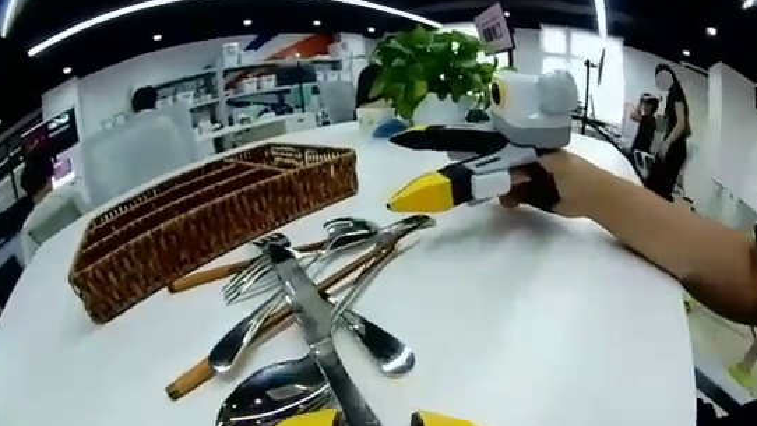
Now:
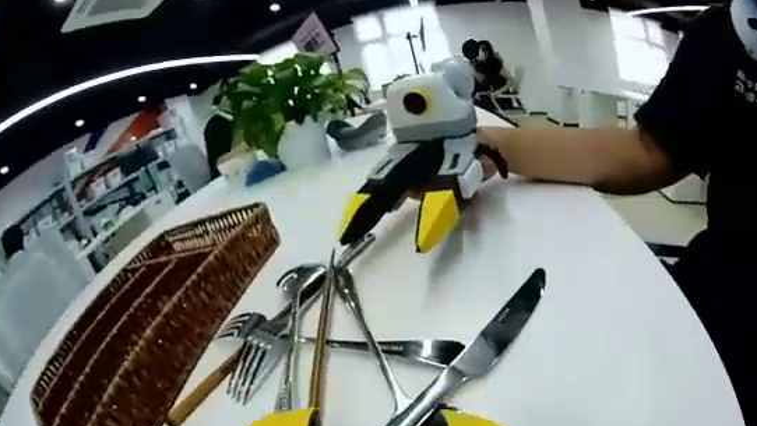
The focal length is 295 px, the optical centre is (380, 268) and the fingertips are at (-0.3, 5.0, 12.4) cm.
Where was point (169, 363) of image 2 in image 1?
[197, 243]
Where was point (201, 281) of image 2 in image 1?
[260, 193]
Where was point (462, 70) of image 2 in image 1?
[565, 90]
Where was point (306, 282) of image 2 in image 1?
[348, 233]
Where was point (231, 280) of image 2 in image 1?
[288, 203]
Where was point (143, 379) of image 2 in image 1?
[169, 243]
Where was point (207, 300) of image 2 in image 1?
[257, 210]
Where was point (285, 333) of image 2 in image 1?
[301, 266]
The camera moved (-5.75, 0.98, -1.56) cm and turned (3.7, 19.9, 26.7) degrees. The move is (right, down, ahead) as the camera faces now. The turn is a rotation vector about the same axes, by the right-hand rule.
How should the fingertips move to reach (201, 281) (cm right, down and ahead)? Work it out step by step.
Match in image 1: (260, 193)
Lens distortion: too large to triangulate
Estimated depth ~ 21.7 cm
Right of the camera ~ -15.1 cm
Down from the camera ~ 1.1 cm
From the fingertips = (right, down, depth) - fingertips = (-15.1, 1.1, 21.7) - (-0.3, 5.0, 12.4) = (-14.8, -3.9, 9.3) cm
Between the fingers? no
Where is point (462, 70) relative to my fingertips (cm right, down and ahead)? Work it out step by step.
Match in image 1: (565, 90)
Lens distortion: too large to triangulate
Estimated depth ~ 21.9 cm
Right of the camera ~ 7.6 cm
Down from the camera ~ -18.2 cm
From the fingertips = (right, down, depth) - fingertips = (7.6, -18.2, 21.9) - (-0.3, 5.0, 12.4) = (7.9, -23.2, 9.5) cm
Between the fingers? no
